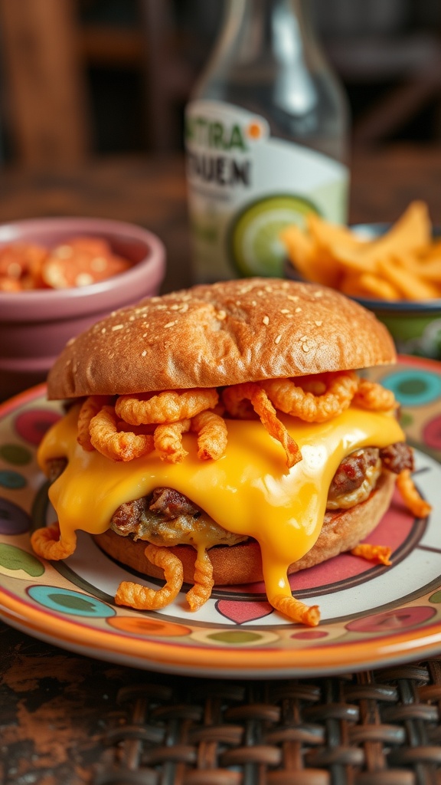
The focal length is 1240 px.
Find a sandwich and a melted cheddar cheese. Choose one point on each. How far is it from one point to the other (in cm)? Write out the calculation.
Sandwich: pixel (226, 438), depth ~ 40.3 cm
Melted cheddar cheese: pixel (223, 481), depth ~ 39.6 cm
Difference in the image plane ~ 1.3 cm
Depth difference = 40.3 - 39.6 = 0.7 cm
Straight-line distance = sqrt(difference in the image plane**2 + depth difference**2) = sqrt(1.3**2 + 0.7**2) = 1.5 cm
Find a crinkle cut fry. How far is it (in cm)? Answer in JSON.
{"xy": [165, 405], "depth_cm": 39.7}
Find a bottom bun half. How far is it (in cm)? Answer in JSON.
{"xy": [249, 552], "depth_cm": 40.4}
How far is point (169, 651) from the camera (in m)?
0.348
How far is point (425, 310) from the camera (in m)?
0.529
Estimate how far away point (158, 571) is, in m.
0.410
